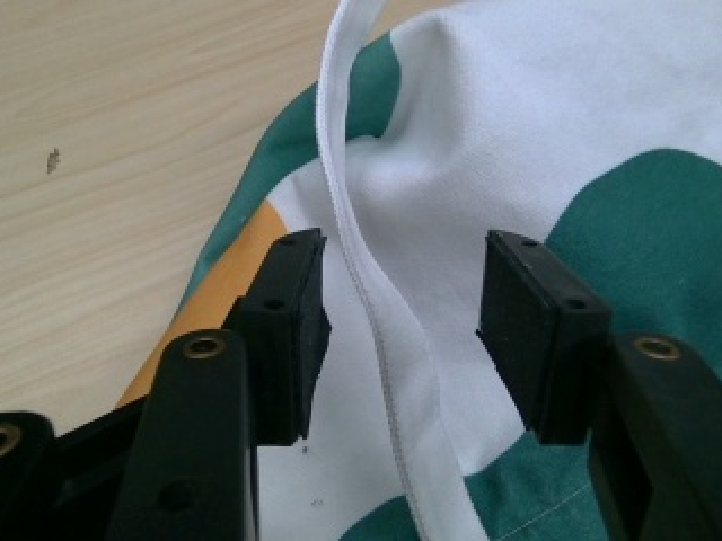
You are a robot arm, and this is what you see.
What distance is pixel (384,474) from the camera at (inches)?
Around 6.9 inches
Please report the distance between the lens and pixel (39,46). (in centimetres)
Around 29.1 centimetres
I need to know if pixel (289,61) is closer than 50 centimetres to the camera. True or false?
True
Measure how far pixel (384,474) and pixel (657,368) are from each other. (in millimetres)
Around 126 millimetres
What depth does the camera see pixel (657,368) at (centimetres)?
Around 6.9 centimetres
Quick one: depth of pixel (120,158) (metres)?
Around 0.259 metres
